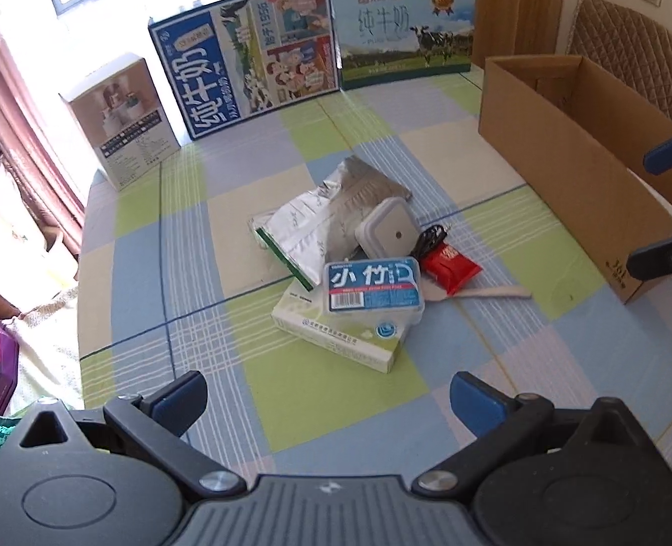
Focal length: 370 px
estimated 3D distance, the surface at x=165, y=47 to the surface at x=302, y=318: 45 cm
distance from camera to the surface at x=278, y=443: 31 cm
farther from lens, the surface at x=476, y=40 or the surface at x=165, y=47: the surface at x=476, y=40
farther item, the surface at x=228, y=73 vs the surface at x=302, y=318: the surface at x=228, y=73
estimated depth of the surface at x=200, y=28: 44 cm
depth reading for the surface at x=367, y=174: 42 cm
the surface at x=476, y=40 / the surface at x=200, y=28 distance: 62 cm
